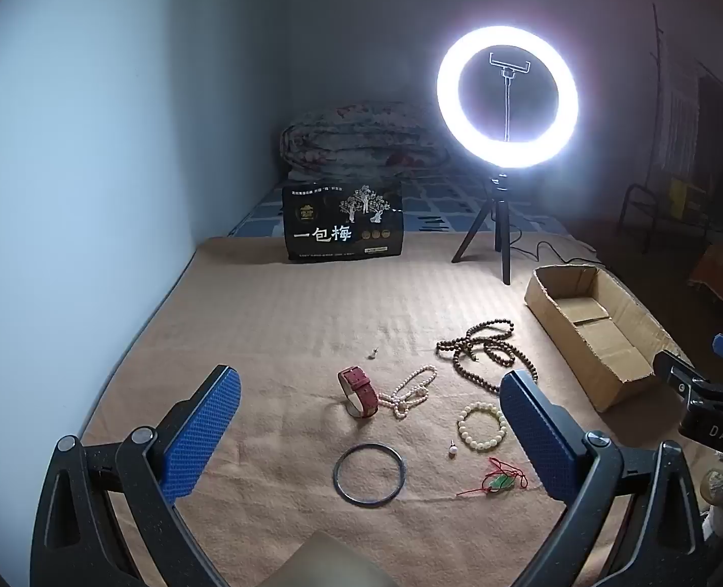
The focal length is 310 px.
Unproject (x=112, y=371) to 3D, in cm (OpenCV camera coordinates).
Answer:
(-39.4, 12.8, 36.6)

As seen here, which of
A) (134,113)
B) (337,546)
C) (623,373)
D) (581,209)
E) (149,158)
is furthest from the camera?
(581,209)

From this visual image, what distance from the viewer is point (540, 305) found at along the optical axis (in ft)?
1.390

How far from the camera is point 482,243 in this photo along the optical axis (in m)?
0.682

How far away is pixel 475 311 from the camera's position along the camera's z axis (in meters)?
0.476

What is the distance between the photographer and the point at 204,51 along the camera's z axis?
53.1cm

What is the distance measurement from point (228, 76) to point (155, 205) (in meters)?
0.506

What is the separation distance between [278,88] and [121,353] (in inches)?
49.39

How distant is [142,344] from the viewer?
0.411 metres

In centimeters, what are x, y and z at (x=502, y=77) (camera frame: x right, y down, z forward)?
(23.1, -35.2, 38.2)

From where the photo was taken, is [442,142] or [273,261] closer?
[273,261]

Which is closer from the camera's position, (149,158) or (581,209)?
(149,158)

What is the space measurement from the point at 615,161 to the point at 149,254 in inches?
94.71

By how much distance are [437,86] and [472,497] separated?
56.6 centimetres

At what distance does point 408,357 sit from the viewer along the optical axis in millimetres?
402

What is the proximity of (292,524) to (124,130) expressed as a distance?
606 mm

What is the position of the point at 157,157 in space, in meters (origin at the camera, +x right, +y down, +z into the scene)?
(-0.398, -0.259, 0.468)

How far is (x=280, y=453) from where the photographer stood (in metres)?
0.290

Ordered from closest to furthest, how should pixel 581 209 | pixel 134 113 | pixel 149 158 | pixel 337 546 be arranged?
pixel 337 546, pixel 134 113, pixel 149 158, pixel 581 209

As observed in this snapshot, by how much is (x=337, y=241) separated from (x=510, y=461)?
0.481m

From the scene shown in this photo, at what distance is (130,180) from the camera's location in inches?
15.84

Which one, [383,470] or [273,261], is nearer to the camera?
[383,470]

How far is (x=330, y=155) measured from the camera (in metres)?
1.155
